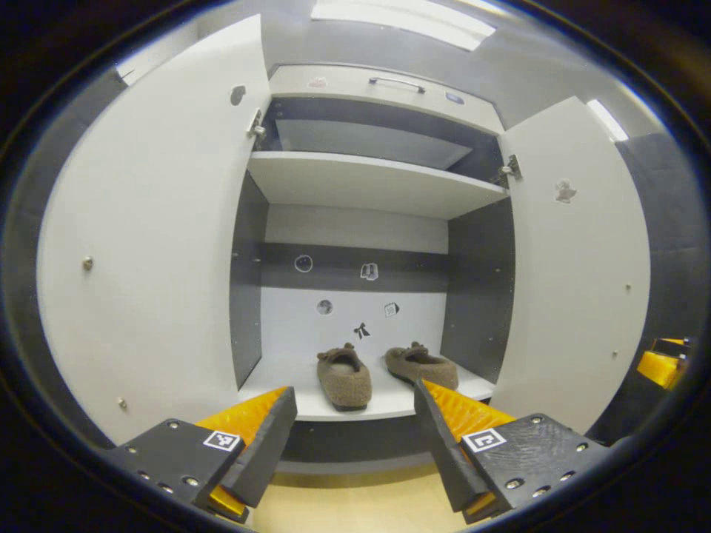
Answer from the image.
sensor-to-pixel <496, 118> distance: 0.386 m
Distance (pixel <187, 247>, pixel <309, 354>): 0.475 m
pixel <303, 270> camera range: 0.573 m
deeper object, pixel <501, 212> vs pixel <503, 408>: pixel <501, 212>
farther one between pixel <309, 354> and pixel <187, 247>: pixel <309, 354>
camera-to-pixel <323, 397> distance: 0.367 m
